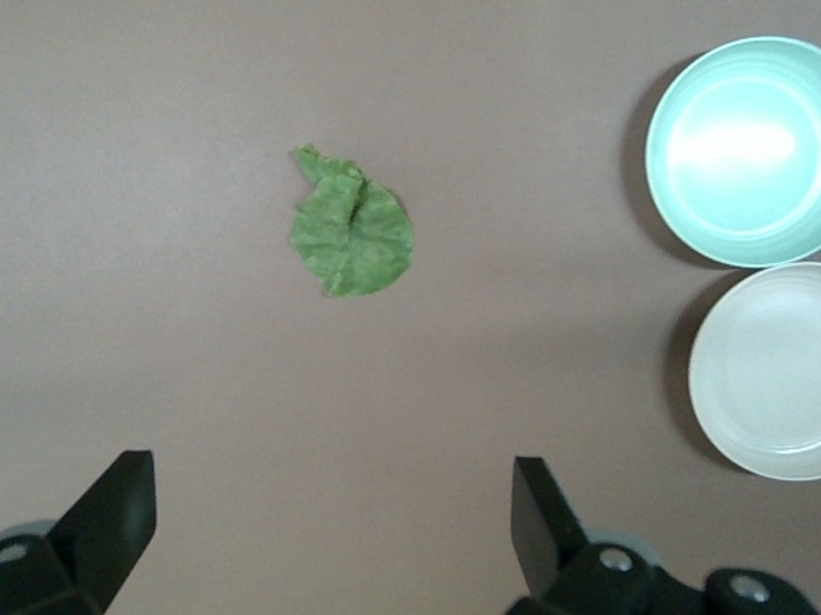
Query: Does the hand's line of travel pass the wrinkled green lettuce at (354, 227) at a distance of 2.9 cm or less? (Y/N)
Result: N
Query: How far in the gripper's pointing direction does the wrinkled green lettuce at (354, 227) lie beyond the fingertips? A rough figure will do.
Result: 39 cm
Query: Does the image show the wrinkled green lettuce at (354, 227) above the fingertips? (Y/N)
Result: Y
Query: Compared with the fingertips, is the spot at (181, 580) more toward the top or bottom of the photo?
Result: bottom
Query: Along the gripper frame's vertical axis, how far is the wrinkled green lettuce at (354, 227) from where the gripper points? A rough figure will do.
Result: 5 cm up
